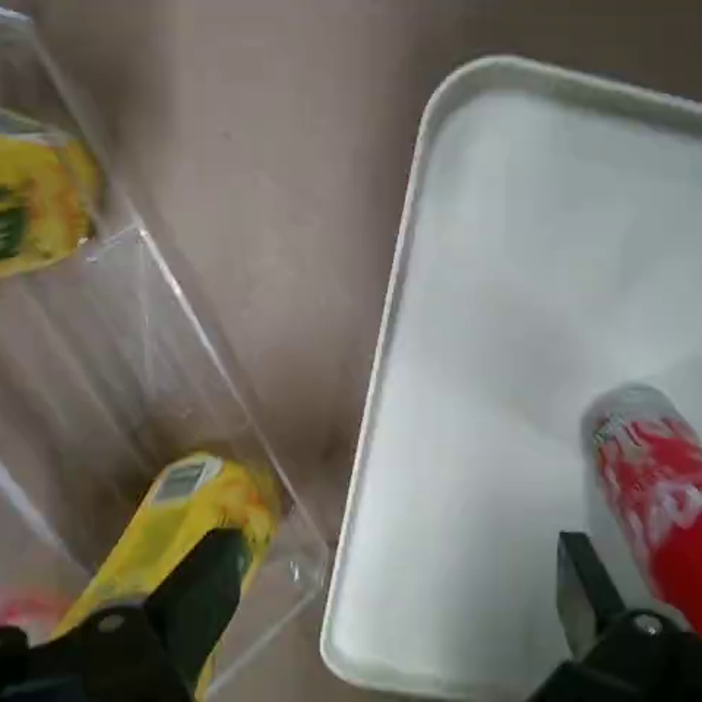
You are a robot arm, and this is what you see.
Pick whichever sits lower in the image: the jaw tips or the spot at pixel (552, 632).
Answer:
In the image, the spot at pixel (552, 632) appears lower than the jaw tips.
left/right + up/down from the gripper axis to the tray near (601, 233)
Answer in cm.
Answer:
Move the gripper 8.9 cm right and 9.6 cm up.
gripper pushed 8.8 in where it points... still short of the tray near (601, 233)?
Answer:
No
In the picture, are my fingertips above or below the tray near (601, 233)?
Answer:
In the picture, the fingertips are below the tray near (601, 233).
